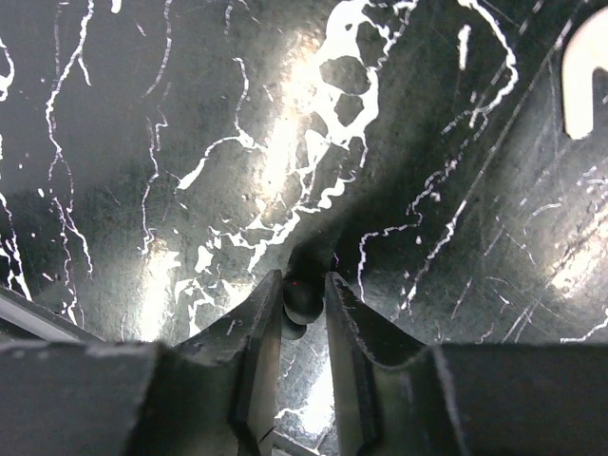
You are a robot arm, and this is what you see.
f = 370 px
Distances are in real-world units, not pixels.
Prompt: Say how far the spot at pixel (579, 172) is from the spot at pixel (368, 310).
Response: about 7.6 cm

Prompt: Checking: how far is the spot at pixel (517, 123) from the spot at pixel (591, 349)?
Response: about 9.5 cm

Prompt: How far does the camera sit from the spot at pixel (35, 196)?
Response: about 18.7 cm

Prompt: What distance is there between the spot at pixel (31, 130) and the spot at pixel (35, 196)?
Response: about 3.5 cm

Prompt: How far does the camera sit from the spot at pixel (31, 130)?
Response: about 17.0 cm

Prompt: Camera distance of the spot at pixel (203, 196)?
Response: about 15.5 cm

